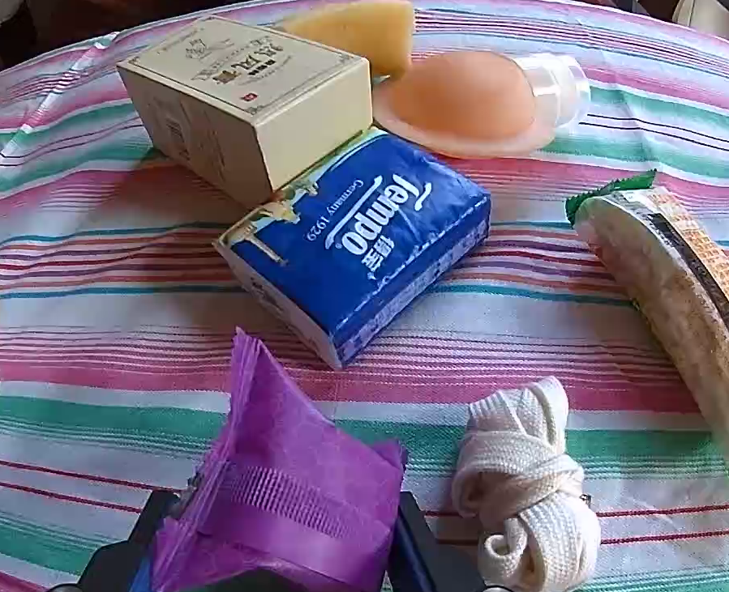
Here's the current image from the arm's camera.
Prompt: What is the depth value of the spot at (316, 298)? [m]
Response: Somewhere near 0.134 m.

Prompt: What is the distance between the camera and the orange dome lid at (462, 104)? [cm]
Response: Maybe 17.3 cm.

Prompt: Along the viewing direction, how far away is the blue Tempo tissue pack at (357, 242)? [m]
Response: I'd estimate 0.142 m.

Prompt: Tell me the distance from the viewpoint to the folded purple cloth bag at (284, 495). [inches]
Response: It's roughly 3.4 in from the lens.

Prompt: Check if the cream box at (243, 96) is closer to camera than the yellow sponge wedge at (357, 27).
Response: Yes.

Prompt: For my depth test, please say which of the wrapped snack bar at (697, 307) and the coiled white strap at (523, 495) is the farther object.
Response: The wrapped snack bar is further.

